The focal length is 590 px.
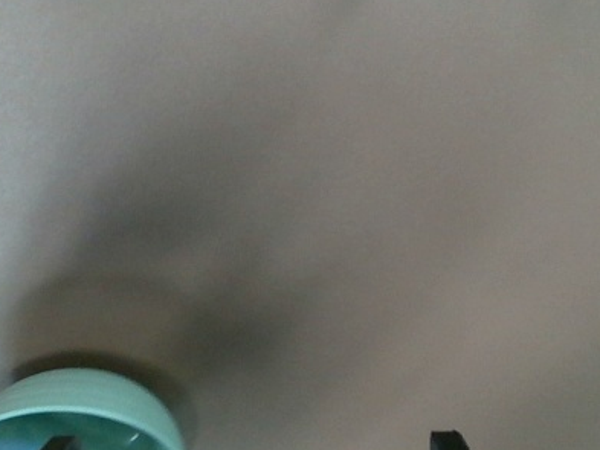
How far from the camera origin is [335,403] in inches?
15.61

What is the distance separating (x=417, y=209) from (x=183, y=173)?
126 millimetres

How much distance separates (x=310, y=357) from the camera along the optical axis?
1.217ft

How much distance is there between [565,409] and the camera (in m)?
0.430

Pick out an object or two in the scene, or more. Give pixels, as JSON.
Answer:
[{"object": "green bowl", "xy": [121, 429]}]

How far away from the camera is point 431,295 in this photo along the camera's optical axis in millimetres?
356

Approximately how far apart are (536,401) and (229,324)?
0.768ft

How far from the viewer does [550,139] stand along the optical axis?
0.308 m

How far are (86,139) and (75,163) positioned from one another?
14mm

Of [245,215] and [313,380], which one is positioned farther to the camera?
[313,380]

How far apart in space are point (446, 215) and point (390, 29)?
109mm

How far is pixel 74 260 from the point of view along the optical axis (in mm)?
313

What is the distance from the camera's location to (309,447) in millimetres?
418

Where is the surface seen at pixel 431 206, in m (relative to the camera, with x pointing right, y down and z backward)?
(0.071, -0.010, -0.322)

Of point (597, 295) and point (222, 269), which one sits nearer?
point (222, 269)

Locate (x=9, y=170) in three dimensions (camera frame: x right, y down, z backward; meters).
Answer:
(-0.139, -0.026, -0.282)

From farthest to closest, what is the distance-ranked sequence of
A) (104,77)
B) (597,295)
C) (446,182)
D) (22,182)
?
(597,295) → (446,182) → (22,182) → (104,77)

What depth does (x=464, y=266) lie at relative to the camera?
0.347 m
